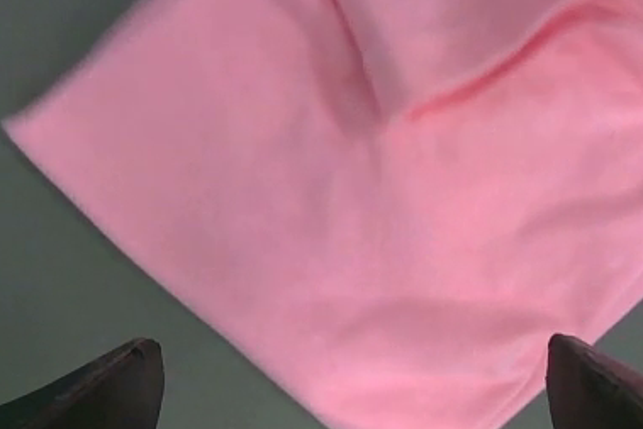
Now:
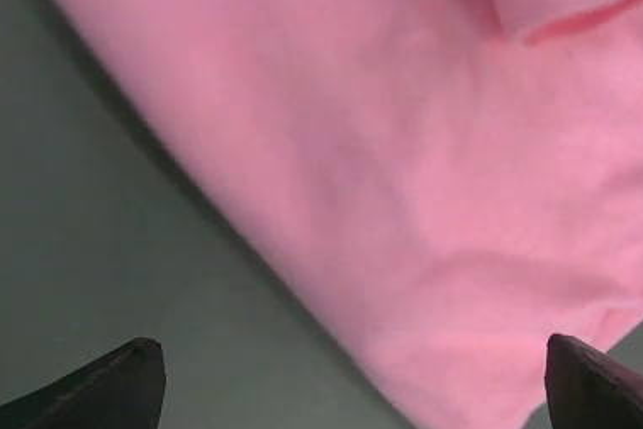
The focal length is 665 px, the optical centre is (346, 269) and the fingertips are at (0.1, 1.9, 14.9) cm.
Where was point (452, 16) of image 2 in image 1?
[346, 100]
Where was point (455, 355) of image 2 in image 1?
[391, 394]
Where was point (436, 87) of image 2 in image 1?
[337, 164]
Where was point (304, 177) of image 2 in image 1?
[232, 255]
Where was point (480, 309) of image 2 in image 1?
[411, 351]
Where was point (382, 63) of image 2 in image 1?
[285, 153]
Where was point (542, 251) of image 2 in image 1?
[466, 294]
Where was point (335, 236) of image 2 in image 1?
[265, 301]
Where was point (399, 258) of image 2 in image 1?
[326, 314]
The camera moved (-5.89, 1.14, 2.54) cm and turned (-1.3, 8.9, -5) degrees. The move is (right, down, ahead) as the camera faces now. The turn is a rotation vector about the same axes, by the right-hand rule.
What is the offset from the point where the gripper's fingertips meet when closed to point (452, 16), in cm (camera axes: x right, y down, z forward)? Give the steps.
Same point in image 1: (346, 100)
Lens distortion: small
Without the rotation = (346, 100) rotated by (1.3, -8.9, 5) degrees = (257, 78)
Parallax in x = 257 - 452 = -195 px
Pixels from centre = 257 - 346 = -89 px
Depth = (focal length · move right - pixels from centre · move ahead) / parallax = (665 · (-5.89) - (-89) · 2.54) / (-195) = (-3916.85 - (-226.06)) / (-195) = -3690.79 / (-195) = 18.9 cm
Right of the camera = (x - centre x) · depth / focal length = (452 - 346) · 18.9 / 665 = 3.0 cm
Down from the camera = (y - centre y) · depth / focal length = (16 - 269) · 18.9 / 665 = -7.2 cm
Offset = (right, down, depth) - fingertips = (3.0, -7.2, 18.9) - (0.1, 1.9, 14.9) = (2.9, -9.1, 4.0) cm
Between the fingers? no
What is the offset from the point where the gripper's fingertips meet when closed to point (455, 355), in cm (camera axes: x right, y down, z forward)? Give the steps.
Same point in image 1: (391, 394)
Lens distortion: small
Without the rotation = (391, 394) rotated by (1.3, -8.9, 5) degrees = (277, 378)
Parallax in x = 277 - 455 = -178 px
Pixels from centre = 277 - 346 = -69 px
Depth = (focal length · move right - pixels from centre · move ahead) / parallax = (665 · (-5.89) - (-69) · 2.54) / (-178) = (-3916.85 - (-175.26)) / (-178) = -3741.59 / (-178) = 21.0 cm
Right of the camera = (x - centre x) · depth / focal length = (455 - 346) · 21.0 / 665 = 3.4 cm
Down from the camera = (y - centre y) · depth / focal length = (355 - 269) · 21.0 / 665 = 2.7 cm
Offset = (right, down, depth) - fingertips = (3.4, 2.7, 21.0) - (0.1, 1.9, 14.9) = (3.3, 0.8, 6.1) cm
Between the fingers? no
